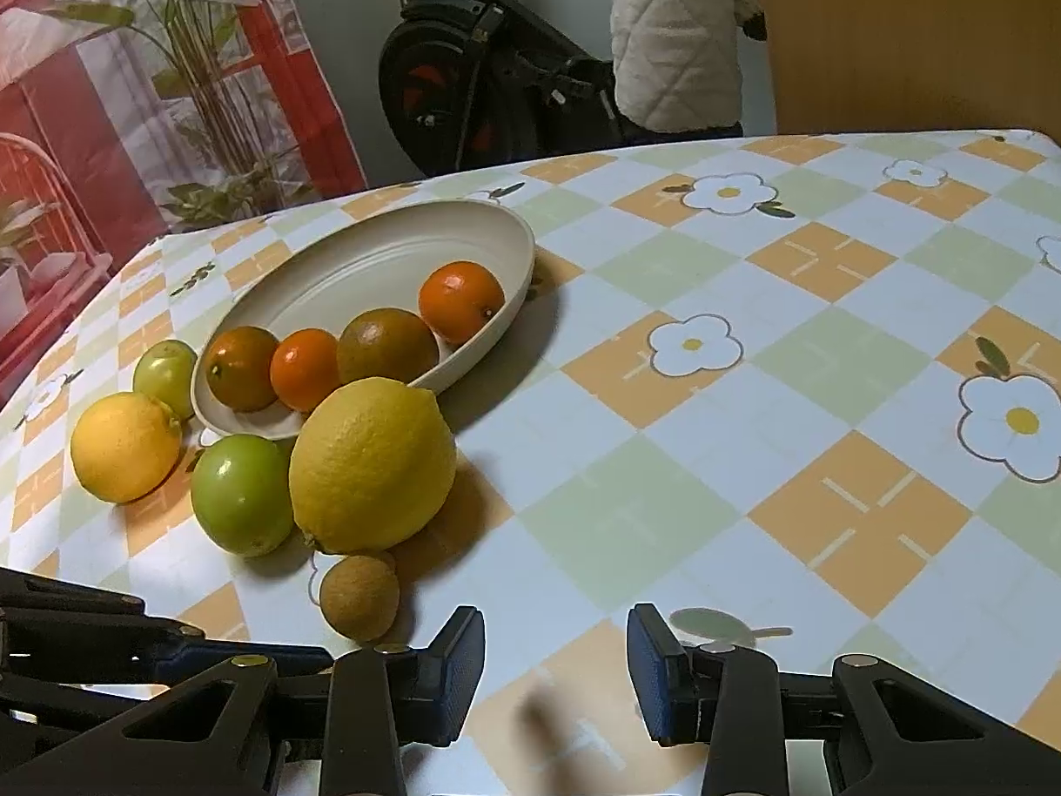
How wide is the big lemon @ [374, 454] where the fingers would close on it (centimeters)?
5.9 centimeters

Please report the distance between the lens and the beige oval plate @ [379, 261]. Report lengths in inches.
15.0 inches

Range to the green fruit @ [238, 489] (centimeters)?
22.9 centimeters

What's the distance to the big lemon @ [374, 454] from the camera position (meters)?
0.204 meters

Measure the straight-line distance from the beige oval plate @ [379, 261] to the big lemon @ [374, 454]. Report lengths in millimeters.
222 millimeters

